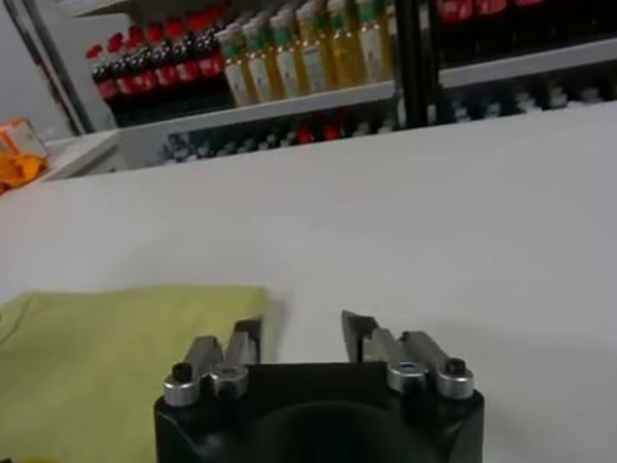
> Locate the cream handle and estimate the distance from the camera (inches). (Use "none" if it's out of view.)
none
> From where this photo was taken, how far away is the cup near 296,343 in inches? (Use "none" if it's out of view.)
none
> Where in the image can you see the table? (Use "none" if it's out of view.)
491,214
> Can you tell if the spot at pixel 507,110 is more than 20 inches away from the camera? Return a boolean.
true
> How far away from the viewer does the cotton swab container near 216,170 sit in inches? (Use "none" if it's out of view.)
none
